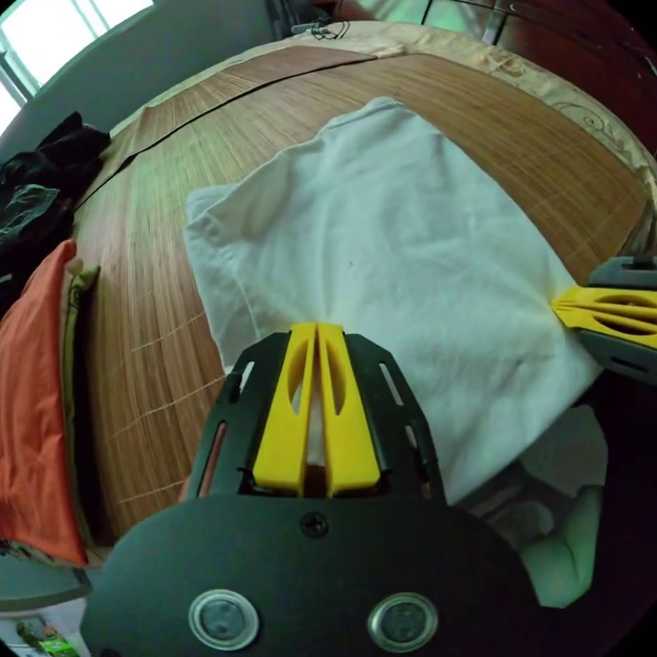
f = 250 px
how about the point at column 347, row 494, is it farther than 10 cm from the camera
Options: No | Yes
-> No
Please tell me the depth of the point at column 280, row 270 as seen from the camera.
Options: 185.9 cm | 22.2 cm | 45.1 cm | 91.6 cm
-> 22.2 cm
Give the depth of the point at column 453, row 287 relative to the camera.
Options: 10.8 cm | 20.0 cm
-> 20.0 cm
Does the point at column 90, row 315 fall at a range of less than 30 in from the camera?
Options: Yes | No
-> Yes
